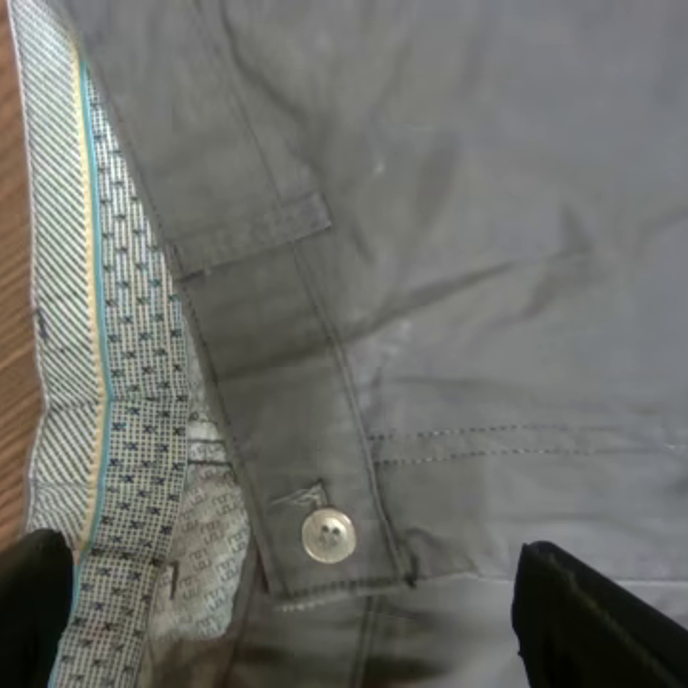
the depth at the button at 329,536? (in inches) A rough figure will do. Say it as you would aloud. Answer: Seven inches.
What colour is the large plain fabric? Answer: The large plain fabric is grey.
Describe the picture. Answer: A grey garment with a stitched placket and a fastened button lies beside patterned fabric on a brown wood-look surface, with two black gripper fingers at the bottom corners.
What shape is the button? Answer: Round and flat
